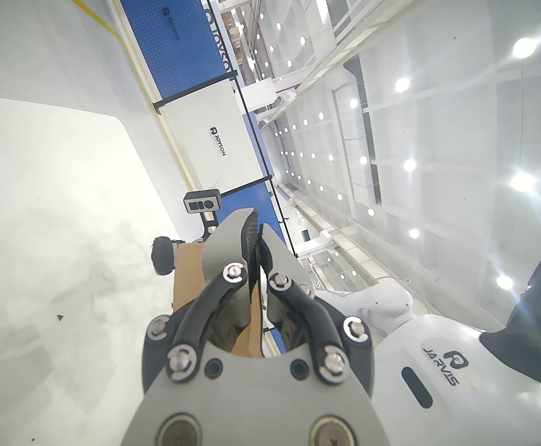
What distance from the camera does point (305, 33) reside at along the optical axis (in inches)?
202.08

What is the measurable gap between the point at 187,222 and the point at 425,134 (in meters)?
4.627

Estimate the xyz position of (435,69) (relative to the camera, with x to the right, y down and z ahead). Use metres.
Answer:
(3.007, -2.666, 3.110)

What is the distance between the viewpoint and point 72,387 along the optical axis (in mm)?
218

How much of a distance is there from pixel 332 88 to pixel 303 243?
477.8 centimetres

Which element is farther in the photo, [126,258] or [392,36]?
[392,36]

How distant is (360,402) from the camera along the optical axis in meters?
0.049

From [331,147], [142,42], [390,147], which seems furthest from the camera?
[331,147]

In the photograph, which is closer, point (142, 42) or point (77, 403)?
point (77, 403)

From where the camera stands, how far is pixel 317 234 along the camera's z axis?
7.594 metres

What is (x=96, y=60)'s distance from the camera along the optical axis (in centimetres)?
158.4

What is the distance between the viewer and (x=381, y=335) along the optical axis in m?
0.530

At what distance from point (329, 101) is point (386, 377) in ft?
22.616

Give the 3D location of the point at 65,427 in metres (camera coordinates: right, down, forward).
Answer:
(-0.212, 0.221, 0.187)

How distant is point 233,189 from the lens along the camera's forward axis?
3.173 m

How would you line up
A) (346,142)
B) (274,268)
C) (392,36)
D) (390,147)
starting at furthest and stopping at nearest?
(346,142) > (390,147) > (392,36) > (274,268)

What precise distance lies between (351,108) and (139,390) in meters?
6.484

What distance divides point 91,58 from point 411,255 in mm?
6609

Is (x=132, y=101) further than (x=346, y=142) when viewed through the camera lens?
No

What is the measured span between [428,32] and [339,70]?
2.333 metres

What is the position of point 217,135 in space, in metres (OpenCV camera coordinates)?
(-0.588, -1.311, 2.877)

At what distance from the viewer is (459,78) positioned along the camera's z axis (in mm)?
2855

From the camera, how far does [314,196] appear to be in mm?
7969
